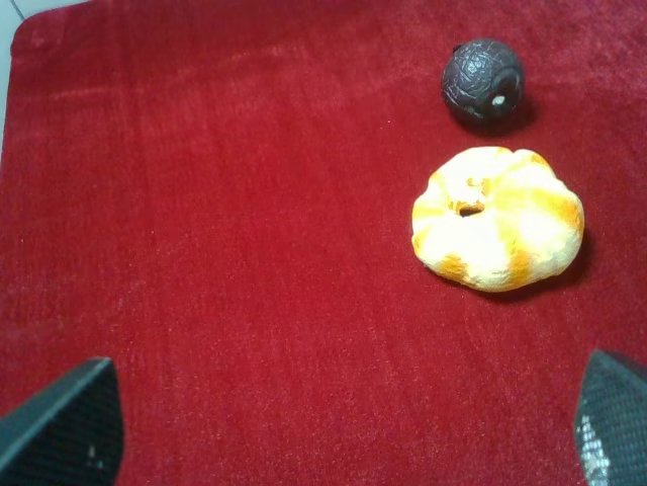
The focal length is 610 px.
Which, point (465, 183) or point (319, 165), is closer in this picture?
point (465, 183)

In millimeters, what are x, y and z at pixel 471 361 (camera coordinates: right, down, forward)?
(90, 74, 375)

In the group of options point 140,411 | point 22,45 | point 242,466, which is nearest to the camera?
point 242,466

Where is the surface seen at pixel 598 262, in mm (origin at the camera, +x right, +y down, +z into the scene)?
(179, 15, 403)

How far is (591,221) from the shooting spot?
420mm

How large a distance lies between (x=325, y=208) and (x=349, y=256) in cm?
4.5

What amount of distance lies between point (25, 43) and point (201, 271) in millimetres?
323

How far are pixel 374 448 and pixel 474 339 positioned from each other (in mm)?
91

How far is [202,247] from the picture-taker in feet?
1.440

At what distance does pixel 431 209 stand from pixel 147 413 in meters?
0.225

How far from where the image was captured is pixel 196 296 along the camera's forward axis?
418 millimetres

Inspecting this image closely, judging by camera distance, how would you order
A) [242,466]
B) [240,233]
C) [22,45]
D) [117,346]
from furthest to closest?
[22,45]
[240,233]
[117,346]
[242,466]

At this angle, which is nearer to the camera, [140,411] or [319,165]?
[140,411]

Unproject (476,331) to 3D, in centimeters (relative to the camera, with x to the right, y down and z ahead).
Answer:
(9.6, 5.7, 38.5)

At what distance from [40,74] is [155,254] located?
0.237 m

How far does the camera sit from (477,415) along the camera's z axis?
358mm

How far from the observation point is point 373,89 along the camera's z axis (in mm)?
504

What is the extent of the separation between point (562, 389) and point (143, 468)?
0.814 ft

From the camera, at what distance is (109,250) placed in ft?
1.459

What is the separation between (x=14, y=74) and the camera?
56.0 cm

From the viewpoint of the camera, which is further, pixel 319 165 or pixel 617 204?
pixel 319 165

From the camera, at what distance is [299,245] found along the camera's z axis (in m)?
0.432

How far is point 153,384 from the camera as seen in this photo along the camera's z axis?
387mm
